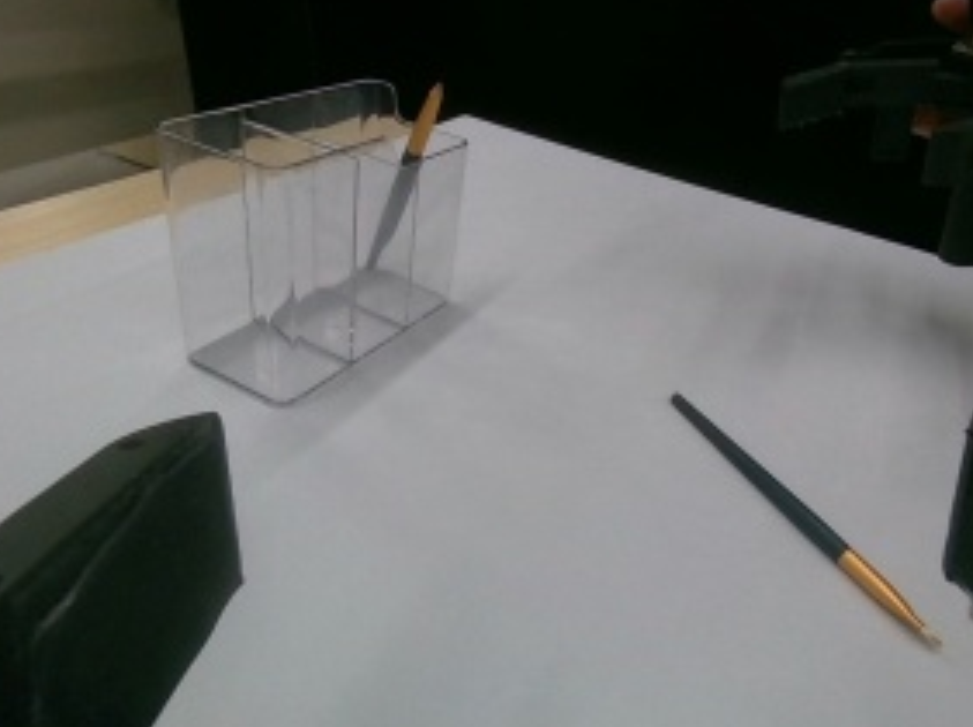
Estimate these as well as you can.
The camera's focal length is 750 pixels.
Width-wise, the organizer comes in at 13 cm.
